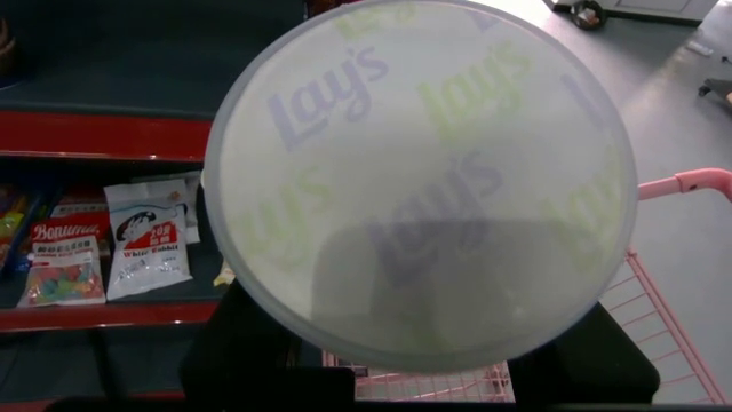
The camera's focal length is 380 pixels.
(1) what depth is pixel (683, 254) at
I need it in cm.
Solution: 169.1 cm.
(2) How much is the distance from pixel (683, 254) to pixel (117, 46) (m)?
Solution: The distance is about 2.184 m.
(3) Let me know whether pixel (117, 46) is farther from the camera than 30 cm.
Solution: yes
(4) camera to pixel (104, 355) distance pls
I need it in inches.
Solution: Close to 37.5 in.
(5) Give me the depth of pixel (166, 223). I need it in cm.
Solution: Around 69.4 cm.
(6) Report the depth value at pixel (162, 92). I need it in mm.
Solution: The camera is 365 mm from pixel (162, 92).
